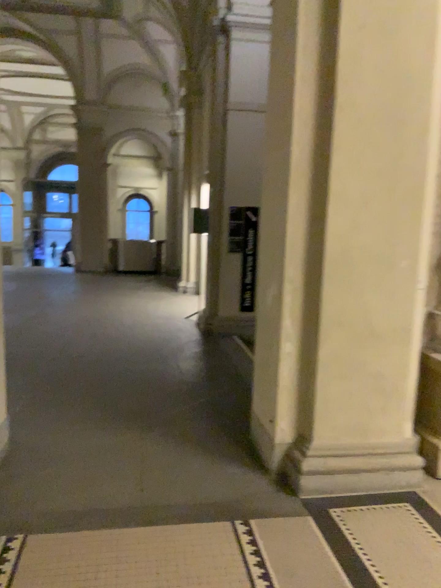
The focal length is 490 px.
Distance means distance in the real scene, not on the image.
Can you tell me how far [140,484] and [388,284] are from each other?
1878mm

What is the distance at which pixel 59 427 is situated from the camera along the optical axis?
12.0 ft

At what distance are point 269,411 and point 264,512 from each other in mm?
706

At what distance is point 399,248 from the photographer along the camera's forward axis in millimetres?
2863

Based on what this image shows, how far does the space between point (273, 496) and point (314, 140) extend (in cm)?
207

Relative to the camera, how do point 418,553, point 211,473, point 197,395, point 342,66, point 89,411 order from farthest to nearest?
point 197,395, point 89,411, point 211,473, point 342,66, point 418,553

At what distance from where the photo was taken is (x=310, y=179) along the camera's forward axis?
113 inches

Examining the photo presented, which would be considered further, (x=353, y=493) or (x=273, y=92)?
(x=273, y=92)

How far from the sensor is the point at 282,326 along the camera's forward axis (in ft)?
9.94

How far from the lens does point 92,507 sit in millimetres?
2645

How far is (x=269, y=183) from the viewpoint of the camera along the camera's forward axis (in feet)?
10.4

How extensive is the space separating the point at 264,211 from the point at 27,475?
220cm

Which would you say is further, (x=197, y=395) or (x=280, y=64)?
(x=197, y=395)

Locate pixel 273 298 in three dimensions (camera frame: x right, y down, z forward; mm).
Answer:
(346, 71, 3156)

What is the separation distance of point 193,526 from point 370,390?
1.28 meters

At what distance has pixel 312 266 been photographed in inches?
116

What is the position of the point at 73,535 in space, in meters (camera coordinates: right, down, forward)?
(-0.71, 1.21, 2.40)

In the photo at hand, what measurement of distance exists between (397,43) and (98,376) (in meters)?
3.76

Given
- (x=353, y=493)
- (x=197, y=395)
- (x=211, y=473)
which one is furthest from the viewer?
(x=197, y=395)

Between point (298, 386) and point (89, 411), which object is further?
point (89, 411)

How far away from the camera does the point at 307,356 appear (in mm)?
3031

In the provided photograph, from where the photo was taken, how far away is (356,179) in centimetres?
276

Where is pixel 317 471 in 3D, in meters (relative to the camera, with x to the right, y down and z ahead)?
(0.57, 1.08, 2.88)
